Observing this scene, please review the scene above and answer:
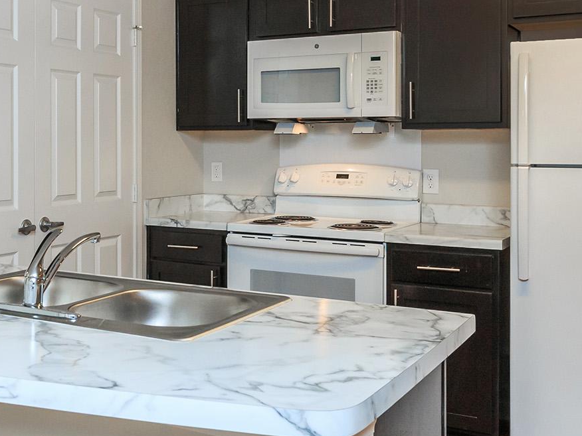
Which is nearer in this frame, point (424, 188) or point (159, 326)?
point (159, 326)

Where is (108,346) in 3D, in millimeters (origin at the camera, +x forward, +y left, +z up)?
(1517, 326, -227)

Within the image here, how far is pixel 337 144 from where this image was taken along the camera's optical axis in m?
4.57

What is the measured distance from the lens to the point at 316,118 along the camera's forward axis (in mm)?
4245

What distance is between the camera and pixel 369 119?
4234 mm

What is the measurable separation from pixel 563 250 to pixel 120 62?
2.13 metres

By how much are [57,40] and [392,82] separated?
153 cm

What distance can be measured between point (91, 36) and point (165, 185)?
96 cm

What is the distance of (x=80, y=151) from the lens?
3.84 meters

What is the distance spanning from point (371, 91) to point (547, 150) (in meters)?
0.91

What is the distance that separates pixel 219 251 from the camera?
4198 mm

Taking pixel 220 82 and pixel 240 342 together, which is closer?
pixel 240 342

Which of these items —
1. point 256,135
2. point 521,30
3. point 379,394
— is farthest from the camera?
point 256,135

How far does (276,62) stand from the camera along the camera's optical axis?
4299 mm

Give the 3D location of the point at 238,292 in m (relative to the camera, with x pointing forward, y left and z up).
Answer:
(2.06, 0.13, -0.18)

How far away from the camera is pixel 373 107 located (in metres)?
4.07

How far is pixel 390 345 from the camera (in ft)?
5.34

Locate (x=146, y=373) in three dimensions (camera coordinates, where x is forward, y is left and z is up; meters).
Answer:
(1.34, 0.23, -0.24)

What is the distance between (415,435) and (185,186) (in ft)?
10.1

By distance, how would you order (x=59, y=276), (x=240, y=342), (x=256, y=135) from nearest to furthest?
(x=240, y=342)
(x=59, y=276)
(x=256, y=135)

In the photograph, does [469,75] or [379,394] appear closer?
[379,394]

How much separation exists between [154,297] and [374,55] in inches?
88.7

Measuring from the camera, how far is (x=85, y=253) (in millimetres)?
3861
